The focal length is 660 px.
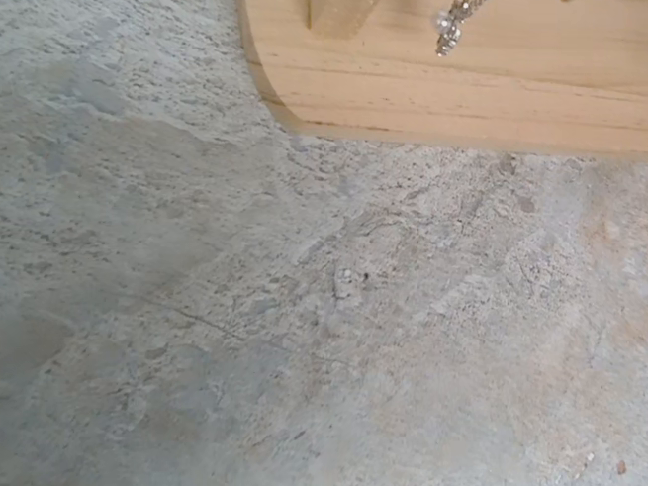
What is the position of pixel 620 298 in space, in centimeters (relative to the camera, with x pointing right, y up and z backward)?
(9.5, -1.8, -20.1)

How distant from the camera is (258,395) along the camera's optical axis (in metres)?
0.173

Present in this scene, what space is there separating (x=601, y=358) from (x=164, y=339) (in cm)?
12.2

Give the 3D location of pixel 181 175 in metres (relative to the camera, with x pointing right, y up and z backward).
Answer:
(-0.031, 0.016, -0.173)

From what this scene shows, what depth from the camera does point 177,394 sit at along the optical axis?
0.553 feet

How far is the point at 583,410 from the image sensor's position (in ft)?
0.633

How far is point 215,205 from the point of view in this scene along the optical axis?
174 mm

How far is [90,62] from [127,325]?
0.057 metres

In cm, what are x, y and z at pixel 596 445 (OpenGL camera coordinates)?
(8.1, -5.7, -19.3)

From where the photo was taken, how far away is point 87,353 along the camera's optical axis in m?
0.165

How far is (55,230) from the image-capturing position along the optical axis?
0.544ft

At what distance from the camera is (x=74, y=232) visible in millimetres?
167

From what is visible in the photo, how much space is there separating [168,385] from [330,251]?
0.148 ft

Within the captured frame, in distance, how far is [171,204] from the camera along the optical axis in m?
0.172

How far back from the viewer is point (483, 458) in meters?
0.184
